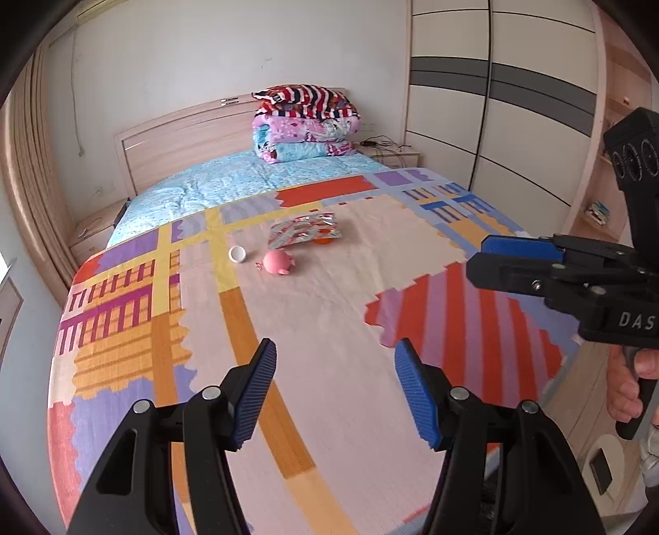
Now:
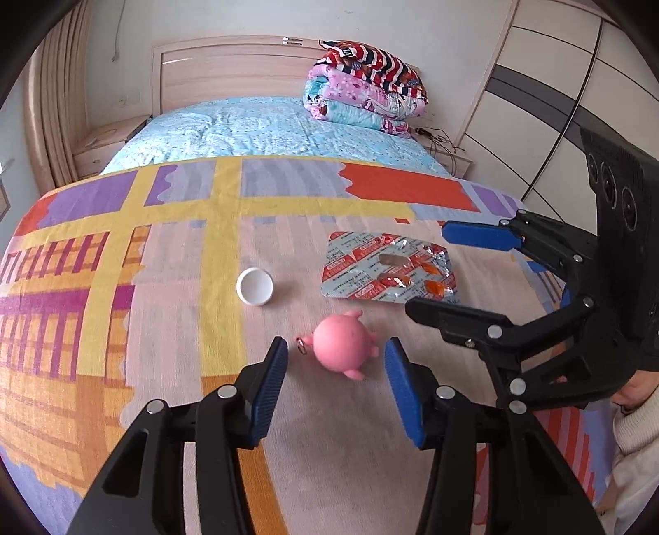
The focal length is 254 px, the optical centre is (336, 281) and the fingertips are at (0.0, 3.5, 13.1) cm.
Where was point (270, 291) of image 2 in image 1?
[244, 254]
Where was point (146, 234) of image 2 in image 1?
[178, 253]
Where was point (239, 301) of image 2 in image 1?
[231, 263]
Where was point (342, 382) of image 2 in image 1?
[280, 278]
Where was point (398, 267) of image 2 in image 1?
[304, 228]
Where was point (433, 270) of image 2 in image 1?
[323, 224]
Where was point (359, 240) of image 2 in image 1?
[284, 224]
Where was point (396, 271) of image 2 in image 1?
[302, 230]
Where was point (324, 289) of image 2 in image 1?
[269, 247]
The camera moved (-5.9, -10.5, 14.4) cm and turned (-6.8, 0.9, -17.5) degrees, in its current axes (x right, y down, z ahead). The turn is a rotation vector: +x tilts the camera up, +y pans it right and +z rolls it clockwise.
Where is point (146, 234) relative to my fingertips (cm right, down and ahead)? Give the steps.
Same point in image 1: (178, 253)
Lens distortion: too large to triangulate
Estimated depth: about 14.5 cm
Right of the camera: about -14.0 cm
Down from the camera: about -3.5 cm
From the fingertips = (right, down, depth) - fingertips = (-14.0, -3.5, 14.5) - (0.0, 3.5, 13.1) = (-14.0, -7.0, 1.4) cm
Between the fingers? no
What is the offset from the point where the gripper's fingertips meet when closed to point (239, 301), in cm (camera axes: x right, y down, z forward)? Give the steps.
Same point in image 1: (231, 263)
Lens distortion: too large to triangulate
Estimated depth: about 13.7 cm
Right of the camera: about -5.6 cm
Down from the camera: about 1.2 cm
From the fingertips = (right, down, depth) - fingertips = (-5.6, 1.2, 13.7) - (0.0, 3.5, 13.1) = (-5.6, -2.3, 0.6) cm
Between the fingers? no
